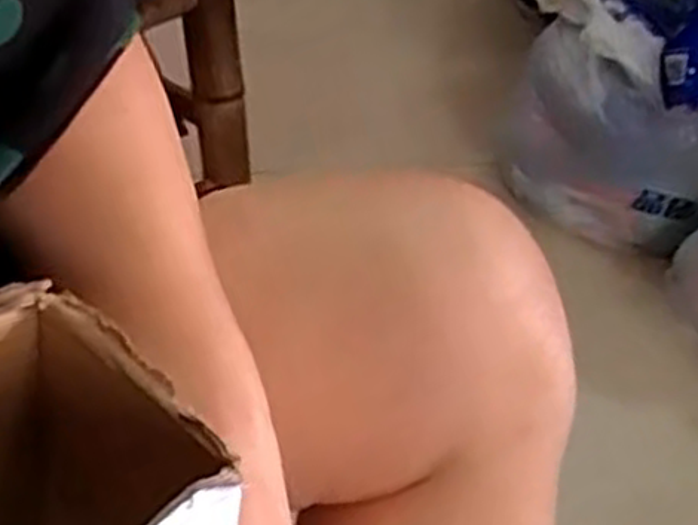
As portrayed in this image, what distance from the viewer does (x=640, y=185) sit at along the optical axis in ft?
3.549

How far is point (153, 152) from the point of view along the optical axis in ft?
1.267

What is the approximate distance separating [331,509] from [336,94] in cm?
152.0

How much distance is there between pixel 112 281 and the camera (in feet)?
1.216

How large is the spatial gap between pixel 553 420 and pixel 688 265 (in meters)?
0.735

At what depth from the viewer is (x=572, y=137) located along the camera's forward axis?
43.71 inches

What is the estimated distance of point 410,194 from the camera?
41.3cm

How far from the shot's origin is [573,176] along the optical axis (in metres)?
1.127

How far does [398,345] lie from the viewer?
38.7 cm

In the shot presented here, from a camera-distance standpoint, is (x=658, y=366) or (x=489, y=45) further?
(x=489, y=45)

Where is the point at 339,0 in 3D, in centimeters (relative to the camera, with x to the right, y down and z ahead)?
(-1.4, -47.2, 193.7)

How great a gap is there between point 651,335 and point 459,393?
29.45 inches

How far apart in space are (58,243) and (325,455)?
12.9 cm

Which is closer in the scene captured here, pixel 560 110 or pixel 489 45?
pixel 560 110

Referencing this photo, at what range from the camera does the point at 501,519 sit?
0.423m

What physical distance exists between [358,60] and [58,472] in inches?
61.89

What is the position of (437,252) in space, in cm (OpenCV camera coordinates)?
(3.5, -0.4, 39.7)

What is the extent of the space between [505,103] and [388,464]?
4.216ft

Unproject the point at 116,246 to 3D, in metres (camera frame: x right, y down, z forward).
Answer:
(-0.083, -0.005, 0.374)

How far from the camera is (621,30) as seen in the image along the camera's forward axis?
3.510 feet
